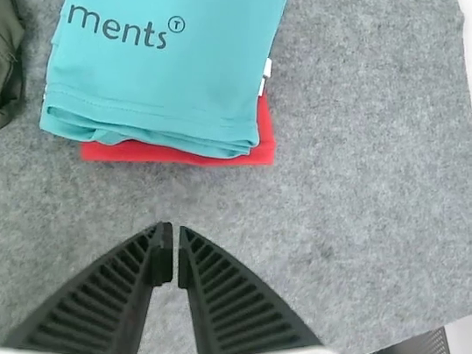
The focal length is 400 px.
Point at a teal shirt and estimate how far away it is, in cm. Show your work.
Pixel: (161, 45)
Edges: (54, 35), (265, 60)
Apparent size = √((265 - 54)² + (60 - 35)²) = 212 px
Physical size ≈ 14.2 cm
Depth = focal length · physical size / apparent size = 400 · 14.2 / 212 = 26.8 cm
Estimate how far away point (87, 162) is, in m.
0.290
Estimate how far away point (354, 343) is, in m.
0.357
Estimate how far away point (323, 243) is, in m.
0.348
